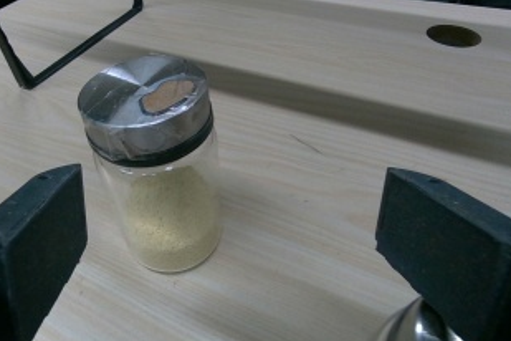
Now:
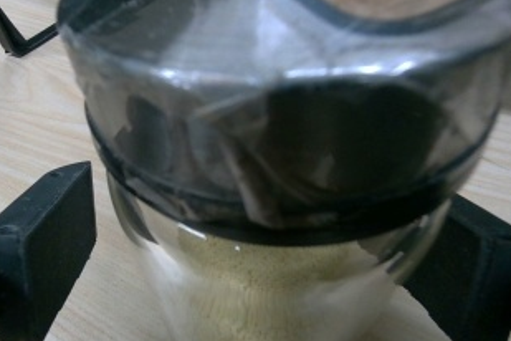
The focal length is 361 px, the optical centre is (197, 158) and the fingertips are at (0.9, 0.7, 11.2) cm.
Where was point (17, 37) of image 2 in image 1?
[27, 74]
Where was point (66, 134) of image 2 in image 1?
[67, 143]
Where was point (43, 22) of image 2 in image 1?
[45, 61]
